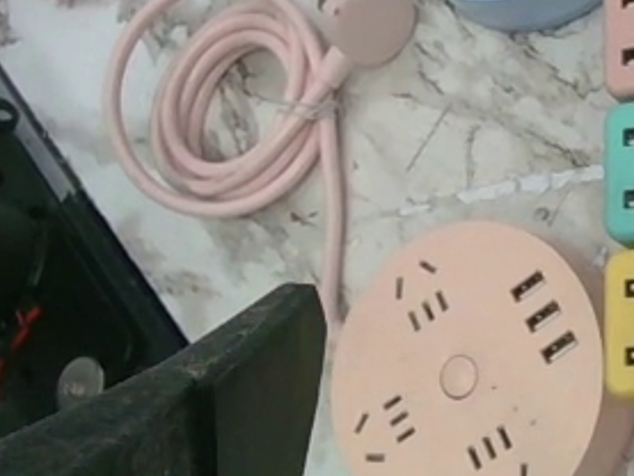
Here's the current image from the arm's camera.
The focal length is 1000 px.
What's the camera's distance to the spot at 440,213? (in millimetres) The spot at 440,213 sits about 390 millimetres away.
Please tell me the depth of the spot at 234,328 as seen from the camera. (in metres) 0.130 metres.
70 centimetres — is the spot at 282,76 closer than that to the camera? Yes
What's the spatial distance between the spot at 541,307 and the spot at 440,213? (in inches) Roughly 3.2 inches.
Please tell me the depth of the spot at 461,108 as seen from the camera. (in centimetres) It's 39.5 centimetres away.
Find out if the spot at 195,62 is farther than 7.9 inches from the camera Yes
